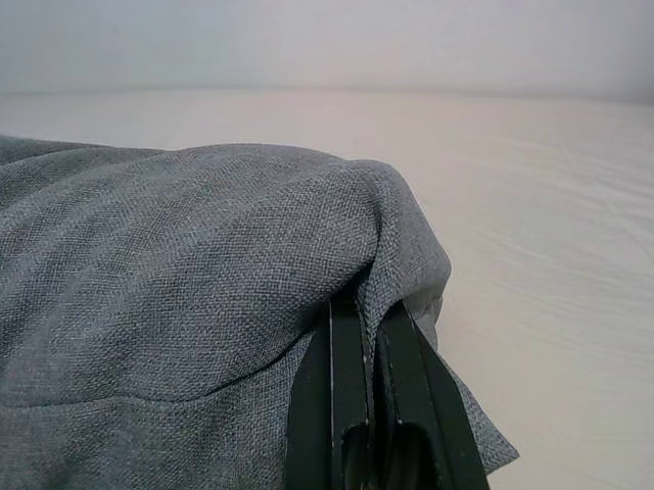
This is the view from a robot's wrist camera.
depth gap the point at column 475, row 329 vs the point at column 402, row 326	25.2 centimetres
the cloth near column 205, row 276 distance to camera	9.5 centimetres
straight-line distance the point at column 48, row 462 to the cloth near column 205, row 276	5.9 centimetres
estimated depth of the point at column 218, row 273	9.5 centimetres
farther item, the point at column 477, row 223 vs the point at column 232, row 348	the point at column 477, row 223
